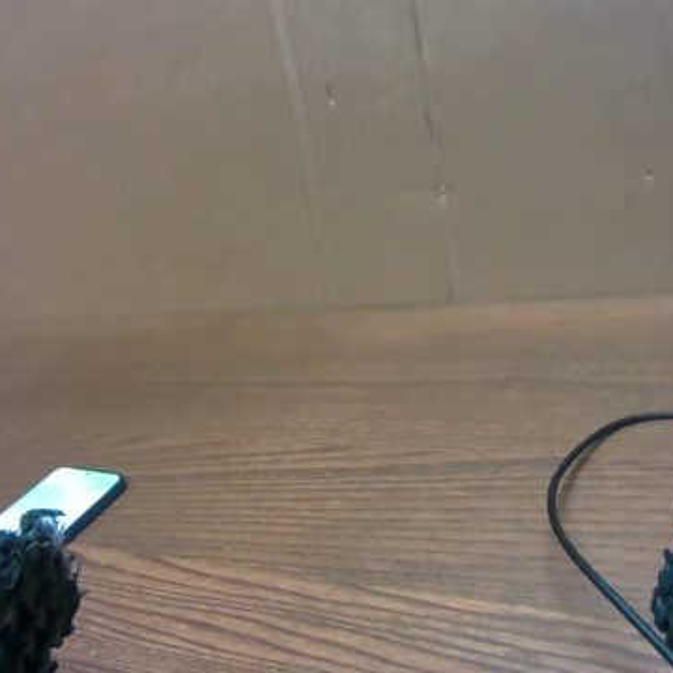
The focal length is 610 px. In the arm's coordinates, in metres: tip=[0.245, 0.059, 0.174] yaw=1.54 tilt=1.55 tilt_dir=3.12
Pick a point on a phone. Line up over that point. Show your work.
Phone: pixel (51, 503)
Spot straight below the gripper: below the picture
Offset right in the picture ~ -0.281 m
Offset up in the picture ~ 0.272 m
Picture right, in the arm's axes = (cos(yaw), sin(yaw)) = (cos(1.54), sin(1.54)) = (0.031, 1.000)
Picture up, in the arm's axes = (-sin(yaw), cos(yaw)) = (-1.000, 0.031)
Move = offset right * picture right + offset up * picture up = -0.281 * (0.031, 1.000) + 0.272 * (-1.000, 0.031) = (-0.281, -0.273) m
Target = tip + move = (0.245, 0.059) + (-0.281, -0.273) = (-0.036, -0.214) m
Distance to move = sqrt((-0.281)**2 + (-0.273)**2) = 0.392 m
Lined up already (within 0.02 m)? 0.392 >= 0.02, so no
